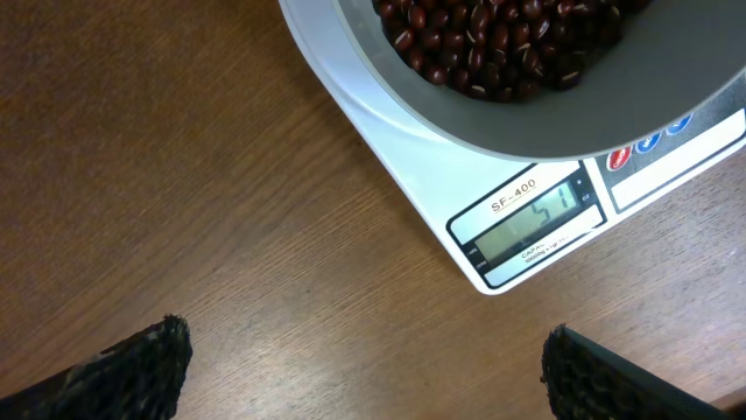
The distance from the fingertips to the bowl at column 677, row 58 is 11.6 centimeters.
For alignment with the scale display at column 555, row 203, the direction of travel is right.
Projected onto the approach axis, the distance from the fingertips to the scale display at column 555, row 203 comes to 9.4 centimeters.
